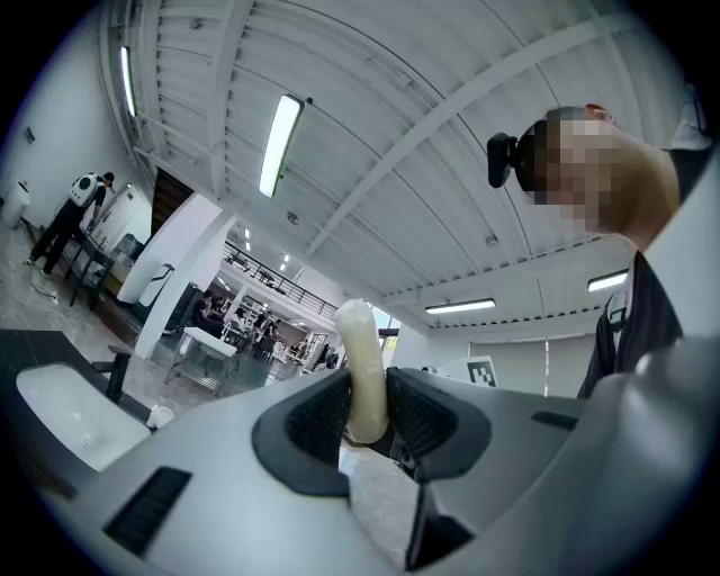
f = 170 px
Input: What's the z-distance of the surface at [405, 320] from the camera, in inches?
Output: Maybe 156.4 in.
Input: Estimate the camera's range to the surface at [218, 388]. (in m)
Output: 1.725 m or so.
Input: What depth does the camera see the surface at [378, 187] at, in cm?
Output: Close to 156.0 cm.
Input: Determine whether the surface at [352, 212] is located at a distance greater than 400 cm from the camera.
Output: No
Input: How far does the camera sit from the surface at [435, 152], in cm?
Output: Roughly 108.6 cm.
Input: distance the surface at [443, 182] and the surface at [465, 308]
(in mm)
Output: Around 1779 mm.
